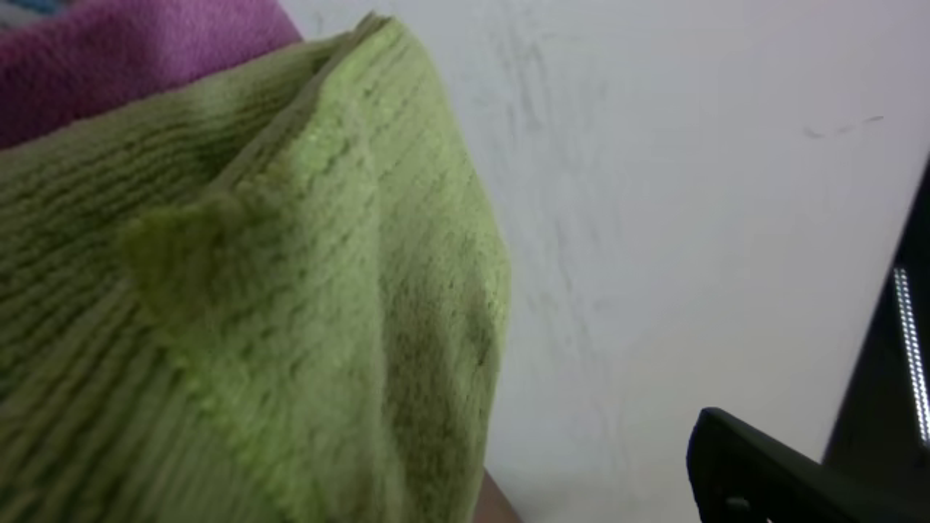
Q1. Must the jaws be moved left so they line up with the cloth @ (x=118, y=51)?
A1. Yes.

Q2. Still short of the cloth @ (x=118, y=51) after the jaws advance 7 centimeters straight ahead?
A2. No.

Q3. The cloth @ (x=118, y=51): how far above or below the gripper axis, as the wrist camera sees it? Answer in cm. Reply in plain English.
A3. Nudge it 6.9 centimeters up.

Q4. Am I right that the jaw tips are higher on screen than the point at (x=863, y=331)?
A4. No.

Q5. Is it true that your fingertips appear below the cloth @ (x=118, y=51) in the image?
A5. Yes.

